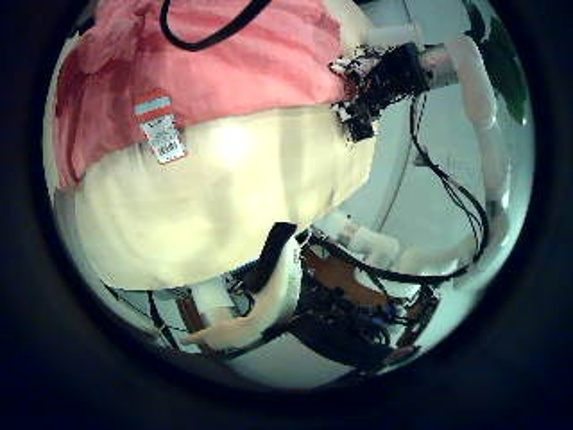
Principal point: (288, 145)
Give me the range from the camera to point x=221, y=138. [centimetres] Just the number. 17.7
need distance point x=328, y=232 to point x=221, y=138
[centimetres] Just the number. 46.2
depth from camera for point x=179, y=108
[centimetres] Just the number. 11.3
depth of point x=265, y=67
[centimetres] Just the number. 16.8
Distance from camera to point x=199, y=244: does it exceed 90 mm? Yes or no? yes
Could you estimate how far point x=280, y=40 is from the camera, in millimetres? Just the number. 172
